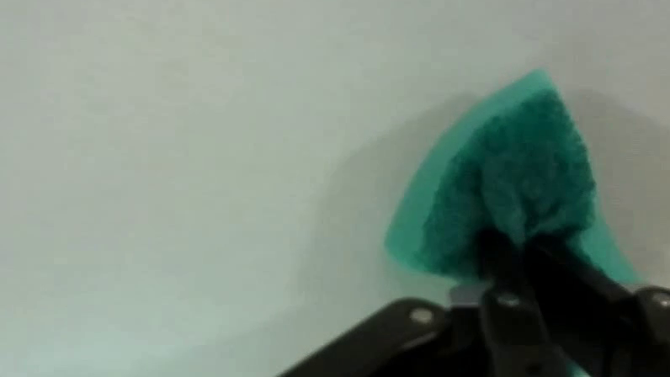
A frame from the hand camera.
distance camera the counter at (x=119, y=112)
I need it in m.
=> Roughly 0.175 meters
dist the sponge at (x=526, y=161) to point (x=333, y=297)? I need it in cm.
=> Roughly 6.7 centimeters
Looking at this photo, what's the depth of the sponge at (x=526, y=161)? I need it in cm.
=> Roughly 16.1 centimeters
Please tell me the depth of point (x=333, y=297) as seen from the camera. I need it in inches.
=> Roughly 7.1 inches
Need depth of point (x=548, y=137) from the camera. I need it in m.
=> Roughly 0.160 meters
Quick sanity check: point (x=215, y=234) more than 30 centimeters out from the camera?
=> Nope
